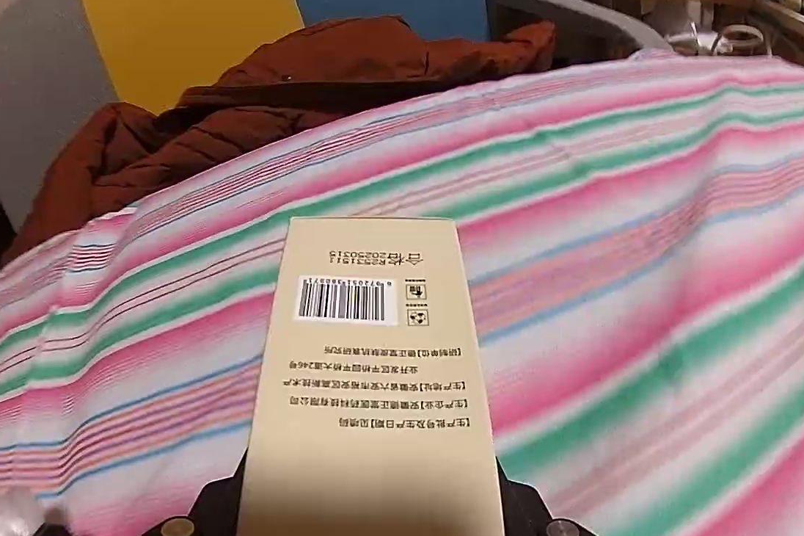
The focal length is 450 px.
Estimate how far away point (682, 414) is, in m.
0.132
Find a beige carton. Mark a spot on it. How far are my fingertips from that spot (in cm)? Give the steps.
Where the fingertips would meet: at (371, 448), depth ≈ 12.9 cm
Beige carton: at (371, 398), depth ≈ 9.5 cm
Forward = object depth − fingertip depth = 9.5 − 12.9 = -3.4 cm
Right of the fingertips ≈ 0.0 cm
Down from the fingertips ≈ -2.1 cm
Straight-line distance = √(forward² + right² + down²) = √((-3.4)² + 0.0² + (-2.1)²) = 4.0 cm
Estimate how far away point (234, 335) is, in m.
0.202
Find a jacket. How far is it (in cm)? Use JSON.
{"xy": [261, 119], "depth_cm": 41.2}
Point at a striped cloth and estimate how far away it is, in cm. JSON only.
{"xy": [701, 324], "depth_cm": 15.0}
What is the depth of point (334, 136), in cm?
31.0
